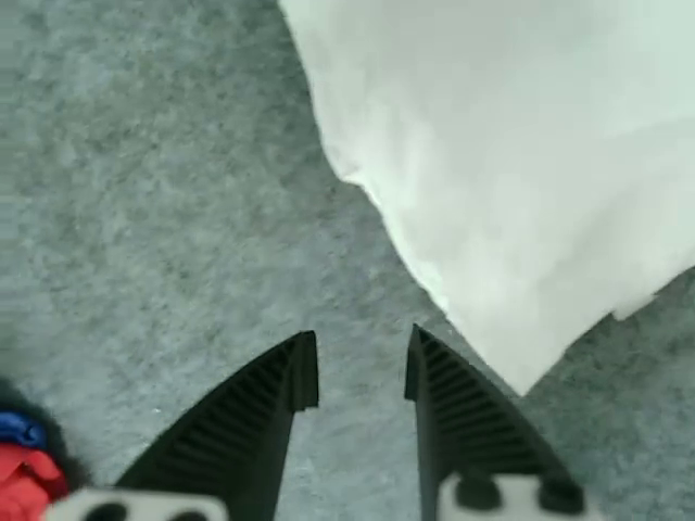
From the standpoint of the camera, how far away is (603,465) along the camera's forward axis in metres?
0.22

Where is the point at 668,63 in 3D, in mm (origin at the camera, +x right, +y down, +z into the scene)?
(103, -63, 156)

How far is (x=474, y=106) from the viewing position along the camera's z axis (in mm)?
160

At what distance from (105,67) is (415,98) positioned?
9.7 cm

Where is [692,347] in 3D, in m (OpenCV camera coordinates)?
(0.142, 0.035, 0.201)

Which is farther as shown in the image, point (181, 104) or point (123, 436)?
point (123, 436)

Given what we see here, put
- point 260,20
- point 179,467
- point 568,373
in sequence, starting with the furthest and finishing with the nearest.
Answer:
1. point 568,373
2. point 260,20
3. point 179,467

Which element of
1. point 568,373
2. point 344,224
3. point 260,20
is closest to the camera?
point 260,20

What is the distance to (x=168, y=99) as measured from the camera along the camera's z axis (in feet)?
0.51

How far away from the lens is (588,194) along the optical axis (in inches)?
6.81

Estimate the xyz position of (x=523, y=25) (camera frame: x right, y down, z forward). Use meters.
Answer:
(0.055, -0.072, 0.151)

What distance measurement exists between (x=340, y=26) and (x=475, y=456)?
126mm

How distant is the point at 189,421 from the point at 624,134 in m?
0.16

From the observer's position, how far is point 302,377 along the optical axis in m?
0.12

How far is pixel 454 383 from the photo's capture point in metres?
0.11

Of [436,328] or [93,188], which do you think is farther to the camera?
[436,328]

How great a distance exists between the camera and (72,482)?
0.735 feet

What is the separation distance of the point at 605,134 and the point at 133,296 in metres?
0.18

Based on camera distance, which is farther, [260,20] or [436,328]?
[436,328]

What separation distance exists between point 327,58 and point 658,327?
0.17 m

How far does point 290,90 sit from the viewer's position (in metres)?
0.16

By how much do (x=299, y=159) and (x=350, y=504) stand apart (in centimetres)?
16.4

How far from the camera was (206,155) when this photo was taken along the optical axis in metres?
0.16
